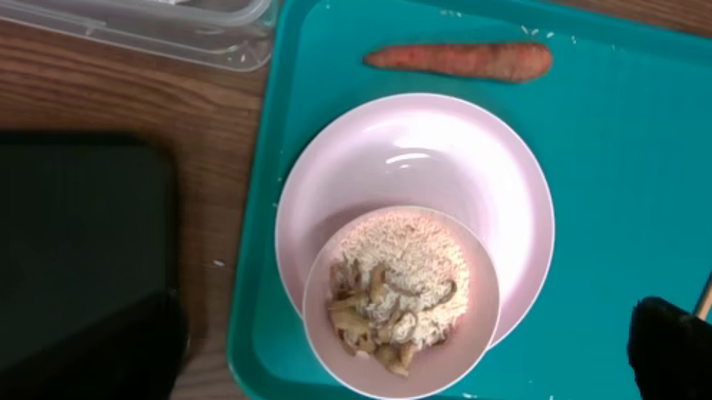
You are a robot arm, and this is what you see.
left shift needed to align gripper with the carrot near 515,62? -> no
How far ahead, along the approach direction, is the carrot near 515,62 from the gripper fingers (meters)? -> 0.227 m forward.
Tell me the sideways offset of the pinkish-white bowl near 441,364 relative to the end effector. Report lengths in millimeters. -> That's 21 mm right.
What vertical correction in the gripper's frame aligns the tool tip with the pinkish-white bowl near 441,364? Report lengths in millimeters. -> It's 185 mm down in the gripper's frame.
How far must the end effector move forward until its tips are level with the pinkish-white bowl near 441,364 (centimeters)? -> About 13.9 cm.
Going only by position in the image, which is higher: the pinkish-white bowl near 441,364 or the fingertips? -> In the image, the fingertips appear higher than the pinkish-white bowl near 441,364.
